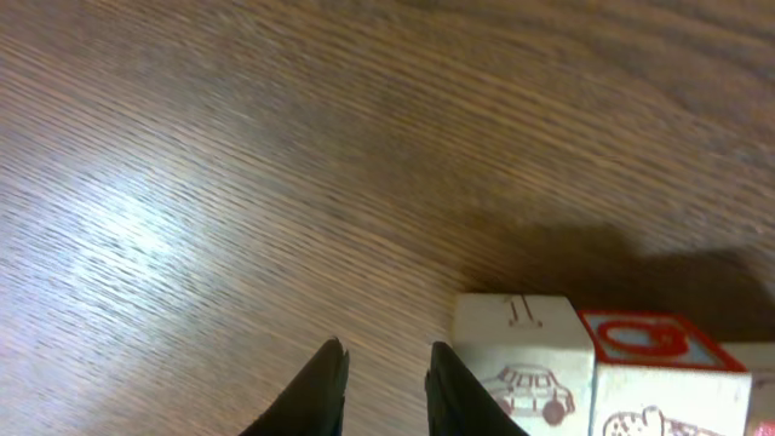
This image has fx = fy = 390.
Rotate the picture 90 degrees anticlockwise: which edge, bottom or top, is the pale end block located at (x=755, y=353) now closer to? top
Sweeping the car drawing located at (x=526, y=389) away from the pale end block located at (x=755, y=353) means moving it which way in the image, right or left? left
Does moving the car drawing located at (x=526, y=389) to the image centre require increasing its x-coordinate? no
